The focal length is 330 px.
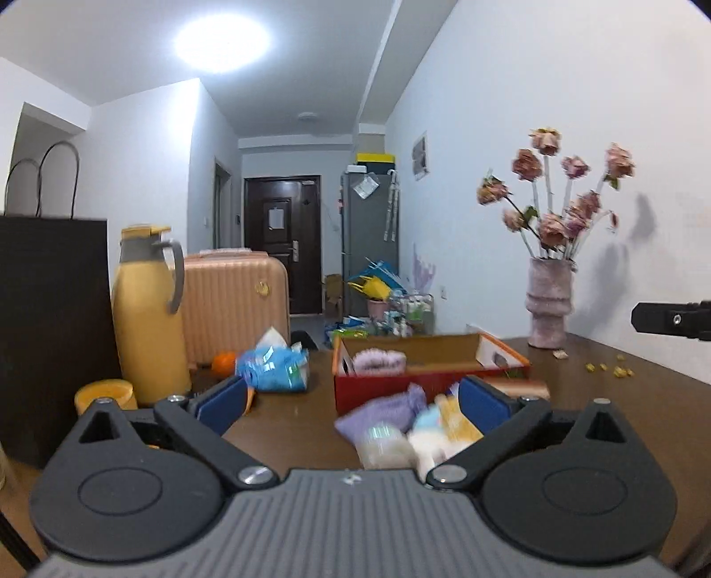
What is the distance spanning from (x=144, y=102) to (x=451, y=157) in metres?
2.846

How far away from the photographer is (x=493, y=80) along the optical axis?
120.7cm

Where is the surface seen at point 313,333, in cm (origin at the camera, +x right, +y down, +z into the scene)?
(-48.1, 43.0, 390.4)

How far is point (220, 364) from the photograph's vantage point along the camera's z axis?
1.956 ft

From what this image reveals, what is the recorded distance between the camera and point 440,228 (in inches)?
83.69

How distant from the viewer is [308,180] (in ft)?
15.432

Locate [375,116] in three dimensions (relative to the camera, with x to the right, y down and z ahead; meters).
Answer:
(0.241, -2.059, 3.409)

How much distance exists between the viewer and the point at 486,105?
1327 mm

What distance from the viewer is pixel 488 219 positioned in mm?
1481

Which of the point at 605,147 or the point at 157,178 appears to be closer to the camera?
the point at 605,147

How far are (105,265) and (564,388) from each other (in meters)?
0.843

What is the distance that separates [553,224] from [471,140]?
118.8cm

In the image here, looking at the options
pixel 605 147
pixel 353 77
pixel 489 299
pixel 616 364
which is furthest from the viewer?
pixel 353 77

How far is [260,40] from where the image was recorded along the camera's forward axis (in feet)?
6.395

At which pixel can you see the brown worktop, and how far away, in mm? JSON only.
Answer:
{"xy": [622, 400], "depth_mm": 428}

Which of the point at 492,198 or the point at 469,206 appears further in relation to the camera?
the point at 469,206

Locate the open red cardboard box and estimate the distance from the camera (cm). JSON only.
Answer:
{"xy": [426, 382], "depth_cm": 48.2}

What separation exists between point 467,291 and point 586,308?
0.923 m

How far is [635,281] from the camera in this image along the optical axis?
2.098ft
